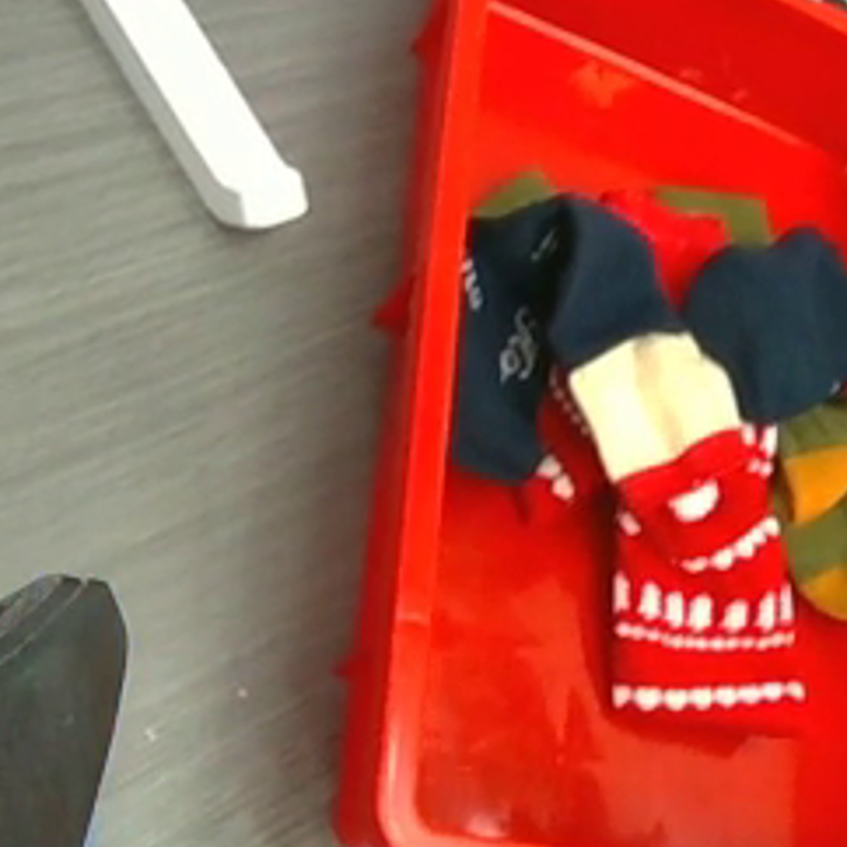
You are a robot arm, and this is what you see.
Should the operator aim the camera further left or right to frame the red-white patterned sock @ [701, 579] in the middle?

right

Where, left or right, would the red tray @ [607, 54] be in a left-right mirrored copy of the picture?

left

Compared with the left side of the image, does the right side show more or less of the red tray @ [607, 54]?

more

